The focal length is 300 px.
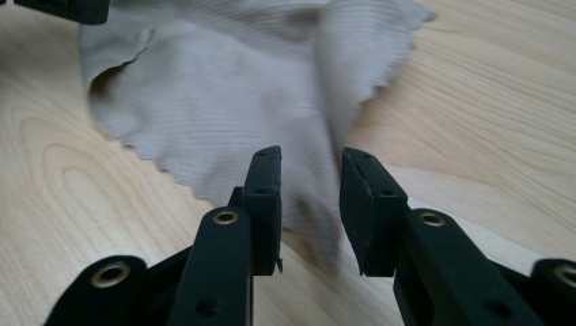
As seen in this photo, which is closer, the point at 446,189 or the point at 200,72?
the point at 446,189

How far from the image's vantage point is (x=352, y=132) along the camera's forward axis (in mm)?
156

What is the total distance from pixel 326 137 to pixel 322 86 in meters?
0.034

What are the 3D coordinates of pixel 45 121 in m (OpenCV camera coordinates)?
(-0.141, -0.024, 0.170)

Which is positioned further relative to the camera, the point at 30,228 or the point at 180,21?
the point at 180,21

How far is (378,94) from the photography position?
0.554 feet

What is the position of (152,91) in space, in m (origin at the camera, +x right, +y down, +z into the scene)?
(-0.081, -0.043, 0.178)

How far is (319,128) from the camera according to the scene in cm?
15.8

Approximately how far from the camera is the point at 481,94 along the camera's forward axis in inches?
6.51

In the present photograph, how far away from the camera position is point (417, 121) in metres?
0.157

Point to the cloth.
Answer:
(238, 87)

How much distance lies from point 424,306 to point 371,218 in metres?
0.022

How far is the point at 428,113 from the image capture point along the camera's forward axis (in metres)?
0.160

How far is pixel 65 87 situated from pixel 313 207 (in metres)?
0.172

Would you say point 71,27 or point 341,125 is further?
point 71,27

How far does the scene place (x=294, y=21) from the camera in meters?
0.187

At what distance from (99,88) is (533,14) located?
28.9 centimetres

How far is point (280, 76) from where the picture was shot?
0.588ft
